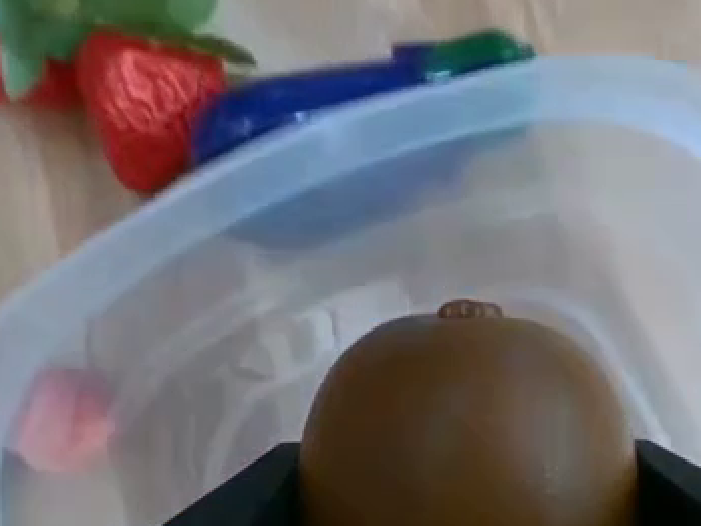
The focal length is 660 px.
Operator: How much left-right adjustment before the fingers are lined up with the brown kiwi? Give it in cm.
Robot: left by 0.3 centimetres
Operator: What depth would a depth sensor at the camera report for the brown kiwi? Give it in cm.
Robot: about 8.1 centimetres
